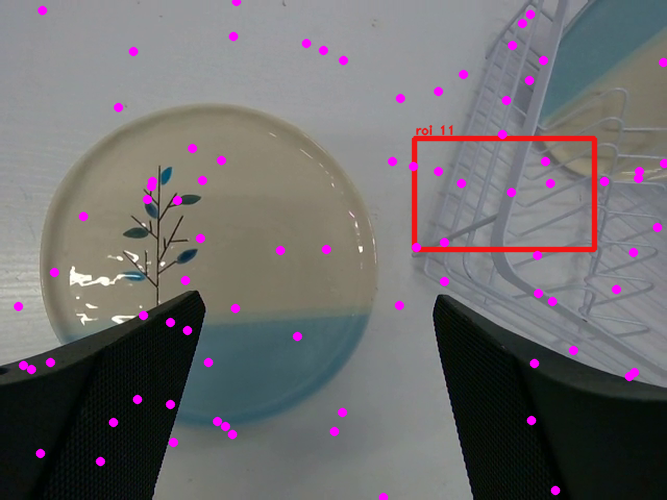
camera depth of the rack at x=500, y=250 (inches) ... 8.6
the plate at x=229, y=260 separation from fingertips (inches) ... 5.2
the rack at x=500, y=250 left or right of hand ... right
